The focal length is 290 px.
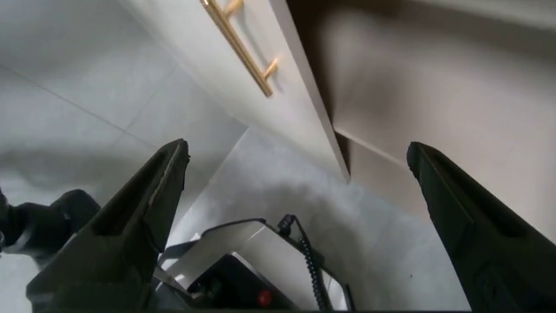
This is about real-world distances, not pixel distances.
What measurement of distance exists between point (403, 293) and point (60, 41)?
0.906 metres

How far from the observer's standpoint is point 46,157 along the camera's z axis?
22.93 inches

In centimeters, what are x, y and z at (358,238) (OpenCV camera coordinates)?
(22.4, 22.8, 80.3)

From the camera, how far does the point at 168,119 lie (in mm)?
734

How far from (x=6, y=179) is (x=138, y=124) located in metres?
0.262

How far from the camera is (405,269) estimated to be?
0.729 meters

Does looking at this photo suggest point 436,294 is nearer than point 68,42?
No

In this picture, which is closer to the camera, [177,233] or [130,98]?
[130,98]

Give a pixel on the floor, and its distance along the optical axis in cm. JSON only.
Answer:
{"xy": [333, 214], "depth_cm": 85.0}

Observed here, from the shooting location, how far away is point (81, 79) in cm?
54.6

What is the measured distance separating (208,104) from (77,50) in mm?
334

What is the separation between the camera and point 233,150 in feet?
3.310

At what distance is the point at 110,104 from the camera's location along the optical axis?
0.608 m

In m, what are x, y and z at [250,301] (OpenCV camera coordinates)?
(-0.067, 0.356, 0.704)

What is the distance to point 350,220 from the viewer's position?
824mm

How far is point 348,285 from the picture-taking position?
0.770m

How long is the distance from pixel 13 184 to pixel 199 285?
458 mm

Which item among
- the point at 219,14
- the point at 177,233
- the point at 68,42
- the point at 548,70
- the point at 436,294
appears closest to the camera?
the point at 219,14
